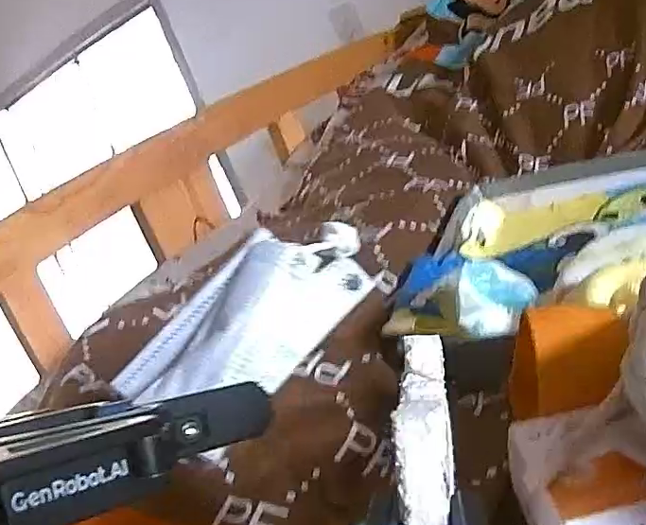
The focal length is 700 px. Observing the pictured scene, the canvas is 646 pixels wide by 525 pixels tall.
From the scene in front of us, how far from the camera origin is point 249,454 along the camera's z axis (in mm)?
369

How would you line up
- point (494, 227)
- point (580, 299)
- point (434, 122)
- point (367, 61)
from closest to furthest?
point (580, 299)
point (494, 227)
point (434, 122)
point (367, 61)

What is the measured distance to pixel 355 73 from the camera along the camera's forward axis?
1.097m

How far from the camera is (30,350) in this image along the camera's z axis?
598 millimetres

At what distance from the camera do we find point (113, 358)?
0.458 m

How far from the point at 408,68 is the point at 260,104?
259mm

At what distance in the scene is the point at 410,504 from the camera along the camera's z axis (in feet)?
0.378

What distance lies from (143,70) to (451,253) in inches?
60.74

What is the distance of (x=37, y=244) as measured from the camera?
0.615 metres

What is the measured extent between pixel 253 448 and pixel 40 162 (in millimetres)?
2157

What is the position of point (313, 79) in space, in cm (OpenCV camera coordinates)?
(-1.8, -26.6, 100.4)

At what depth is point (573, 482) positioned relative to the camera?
9.03 inches

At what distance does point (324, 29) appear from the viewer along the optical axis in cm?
149.6

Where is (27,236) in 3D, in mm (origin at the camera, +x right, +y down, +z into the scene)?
(-272, -29, 608)

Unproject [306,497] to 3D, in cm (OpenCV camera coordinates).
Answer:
(-1.0, 11.8, 34.2)

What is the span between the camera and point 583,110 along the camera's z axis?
26.22 inches

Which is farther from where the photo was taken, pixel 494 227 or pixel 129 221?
pixel 129 221

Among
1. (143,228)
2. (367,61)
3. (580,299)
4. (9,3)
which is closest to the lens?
(580,299)

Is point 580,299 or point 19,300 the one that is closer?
point 580,299

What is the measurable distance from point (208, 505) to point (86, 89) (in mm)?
1910

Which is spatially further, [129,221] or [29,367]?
[129,221]

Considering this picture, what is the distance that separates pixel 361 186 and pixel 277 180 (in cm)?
22.7

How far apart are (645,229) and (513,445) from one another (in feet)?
0.731
